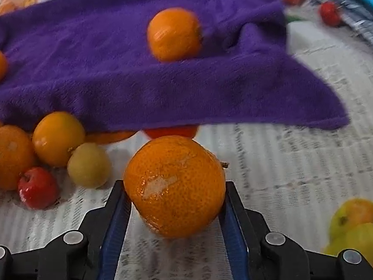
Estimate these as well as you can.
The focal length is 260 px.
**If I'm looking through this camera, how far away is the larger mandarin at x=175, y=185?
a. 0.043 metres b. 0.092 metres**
b.

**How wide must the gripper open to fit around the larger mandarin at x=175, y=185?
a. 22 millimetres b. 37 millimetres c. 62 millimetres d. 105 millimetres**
b.

